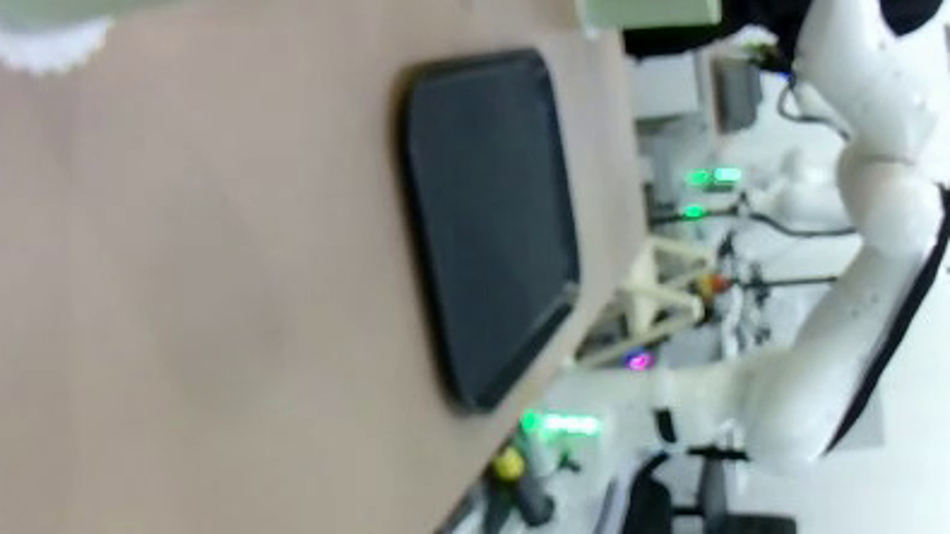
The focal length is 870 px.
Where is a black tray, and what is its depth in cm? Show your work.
Location: (494, 224)
Edges: (467, 58), (518, 376)
Apparent size = √((518 − 467)² + (376 − 58)²) = 322 px
Physical size ≈ 26.4 cm
Distance = focal length × physical size ÷ apparent size = 870 × 26.4 ÷ 322 = 71.3 cm
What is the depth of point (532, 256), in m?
0.78
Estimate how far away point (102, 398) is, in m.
0.34
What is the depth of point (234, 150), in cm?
42.0
